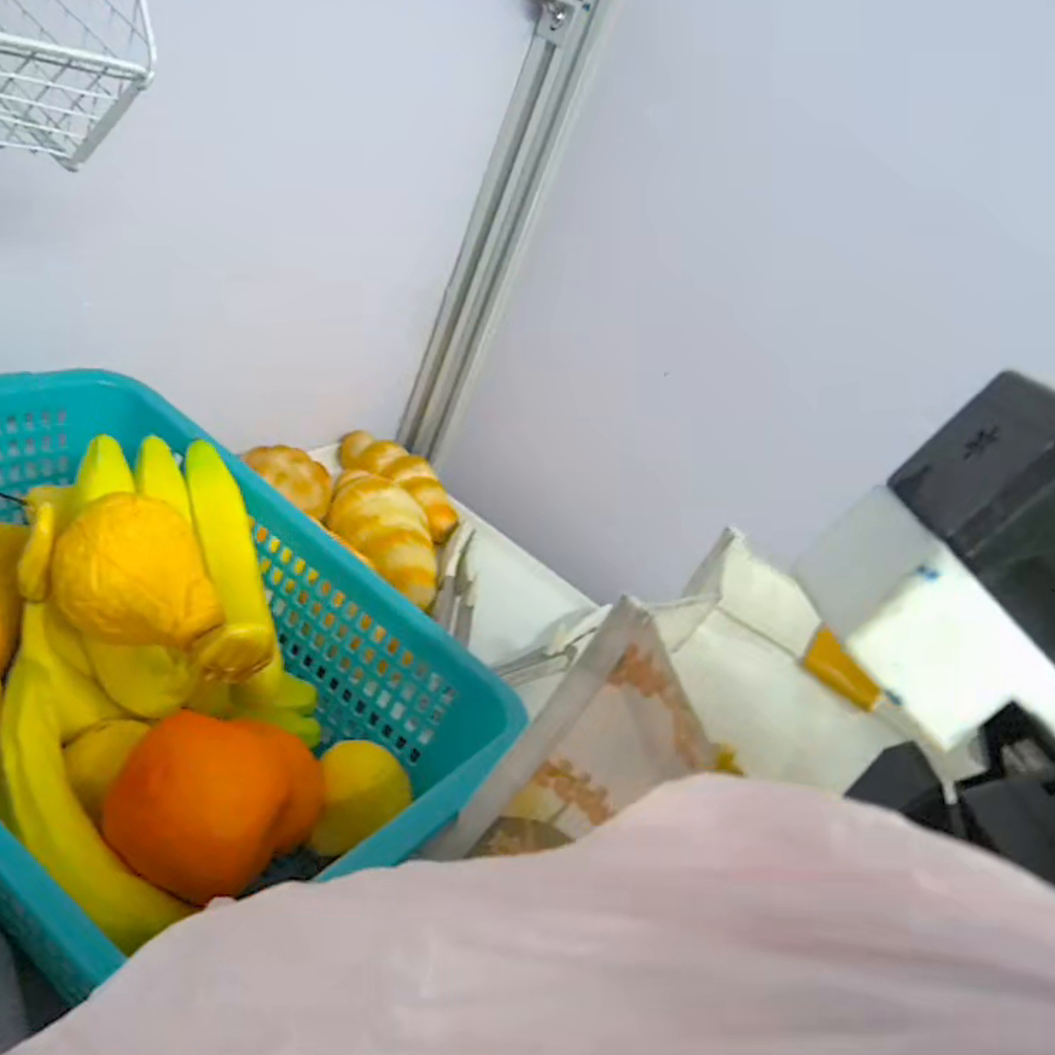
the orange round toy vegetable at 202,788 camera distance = 38.9 cm
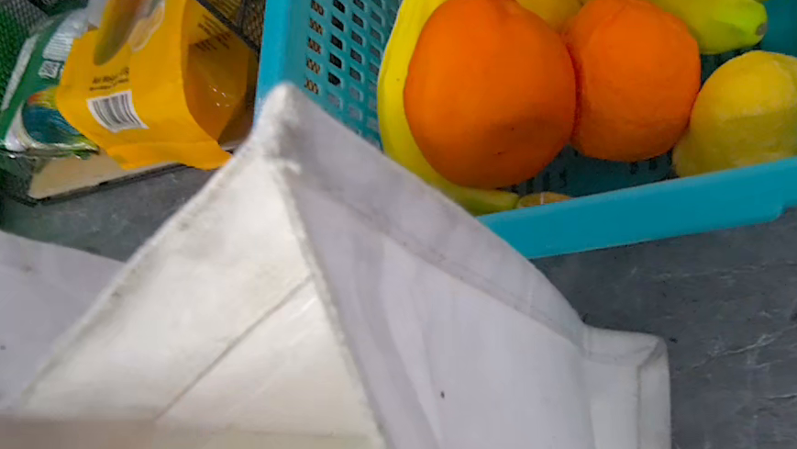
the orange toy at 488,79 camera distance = 24.0 cm
